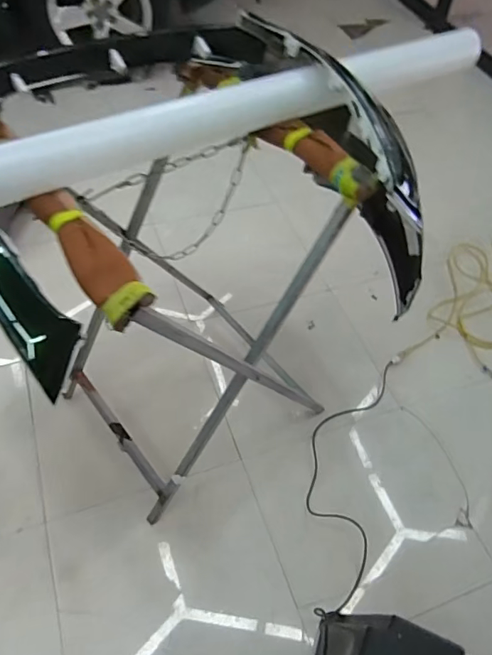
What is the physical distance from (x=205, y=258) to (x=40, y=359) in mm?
2174

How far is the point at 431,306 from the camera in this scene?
1.968m

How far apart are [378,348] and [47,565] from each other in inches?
57.00

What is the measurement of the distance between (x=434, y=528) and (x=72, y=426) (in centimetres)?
123.6

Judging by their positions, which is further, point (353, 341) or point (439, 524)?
point (353, 341)

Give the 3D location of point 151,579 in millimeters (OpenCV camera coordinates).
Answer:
(-270, 722, 1308)

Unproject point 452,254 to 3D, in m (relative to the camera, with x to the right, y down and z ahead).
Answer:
(0.966, -0.332, 2.211)

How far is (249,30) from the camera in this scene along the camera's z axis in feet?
3.372

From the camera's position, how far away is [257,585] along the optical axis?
130.6cm

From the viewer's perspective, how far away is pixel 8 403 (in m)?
1.501

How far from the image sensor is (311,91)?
37.69 inches

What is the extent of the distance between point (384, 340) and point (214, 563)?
1135 millimetres

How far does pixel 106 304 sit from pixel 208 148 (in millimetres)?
467

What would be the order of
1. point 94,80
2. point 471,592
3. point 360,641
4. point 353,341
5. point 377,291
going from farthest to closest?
point 377,291 → point 353,341 → point 471,592 → point 94,80 → point 360,641

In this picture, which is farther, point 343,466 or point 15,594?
point 343,466

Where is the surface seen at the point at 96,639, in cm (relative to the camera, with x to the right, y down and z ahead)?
(-38.1, 79.8, 116.0)

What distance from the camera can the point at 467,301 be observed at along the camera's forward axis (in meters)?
1.976

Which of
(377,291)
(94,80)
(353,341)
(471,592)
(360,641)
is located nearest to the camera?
(360,641)

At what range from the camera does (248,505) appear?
1.419 metres

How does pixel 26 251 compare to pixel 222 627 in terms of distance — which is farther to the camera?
pixel 26 251

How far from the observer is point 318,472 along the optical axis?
4.807 feet

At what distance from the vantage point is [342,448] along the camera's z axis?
4.960 feet

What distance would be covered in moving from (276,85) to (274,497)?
1.092 metres
